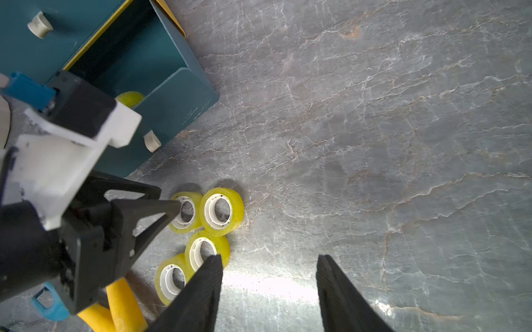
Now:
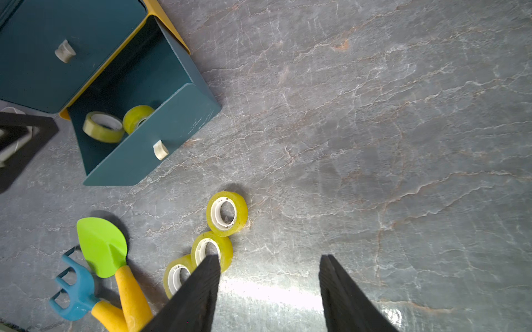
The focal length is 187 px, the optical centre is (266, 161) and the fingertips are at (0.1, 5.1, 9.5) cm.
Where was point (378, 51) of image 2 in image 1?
[391, 40]
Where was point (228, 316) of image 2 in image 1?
[224, 319]
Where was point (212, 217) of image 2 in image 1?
[205, 214]
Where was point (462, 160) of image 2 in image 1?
[477, 160]
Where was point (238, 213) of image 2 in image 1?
[234, 211]
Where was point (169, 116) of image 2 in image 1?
[161, 103]
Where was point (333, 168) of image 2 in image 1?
[339, 166]
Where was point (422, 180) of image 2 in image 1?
[434, 181]
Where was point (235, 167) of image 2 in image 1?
[233, 162]
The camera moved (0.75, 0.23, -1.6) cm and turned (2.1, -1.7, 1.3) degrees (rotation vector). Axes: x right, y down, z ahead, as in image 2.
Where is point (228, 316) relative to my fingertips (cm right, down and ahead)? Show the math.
Match in image 1: (224, 319)
Lens distortion: small
Without the rotation = (224, 319) rotated by (-2.1, 1.7, -1.3) degrees = (232, 331)
Parallax in y = 331 - 316 = 15 px
Pixels from centre = 331 - 161 = 170 px
Depth = (focal length * move down - pixels from centre * move ahead) / parallax = (187 * 0.23 - 170 * (-1.6)) / 15 = (43.01 - (-272)) / 15 = 315.01 / 15 = 21.0 cm
Right of the camera ≈ -4.4 cm
Down from the camera ≈ 16.3 cm
Offset = (right, down, depth) - fingertips = (-4.4, 16.3, 21.0) - (0.1, 5.1, 9.5) = (-4.5, 11.2, 11.5) cm
Between the fingers? no
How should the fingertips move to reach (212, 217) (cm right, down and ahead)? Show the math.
Match in image 1: (205, 214)
Lens distortion: small
Without the rotation = (205, 214) rotated by (-2.1, 1.7, -1.3) degrees = (212, 222)
Parallax in y = 222 - 217 = 5 px, too small to triangulate
Depth by eye ≈ 22.6 cm
Right of the camera ≈ -6.6 cm
Down from the camera ≈ 6.3 cm
Offset = (right, down, depth) - fingertips = (-6.6, 6.3, 22.6) - (0.1, 5.1, 9.5) = (-6.7, 1.2, 13.1) cm
Between the fingers? no
